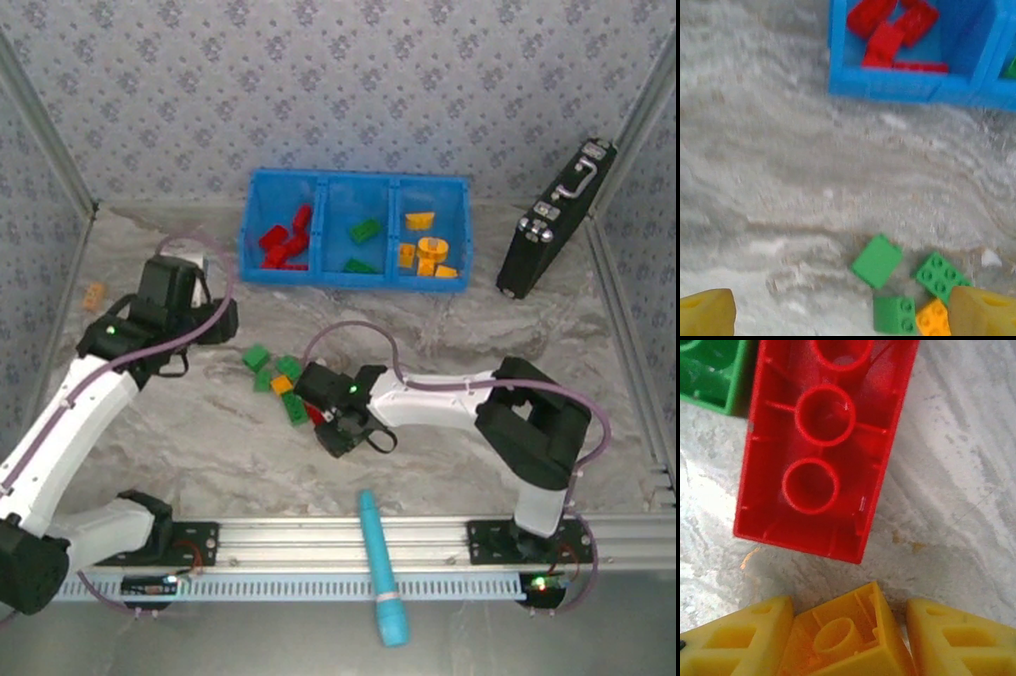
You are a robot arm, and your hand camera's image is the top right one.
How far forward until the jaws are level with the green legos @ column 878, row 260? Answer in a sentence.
Along the gripper's pointing direction, the green legos @ column 878, row 260 lies ahead of the fingertips by 152 mm.
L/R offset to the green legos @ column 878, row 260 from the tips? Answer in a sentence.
The side-to-side move that centers the gripper on the green legos @ column 878, row 260 is 34 mm right.
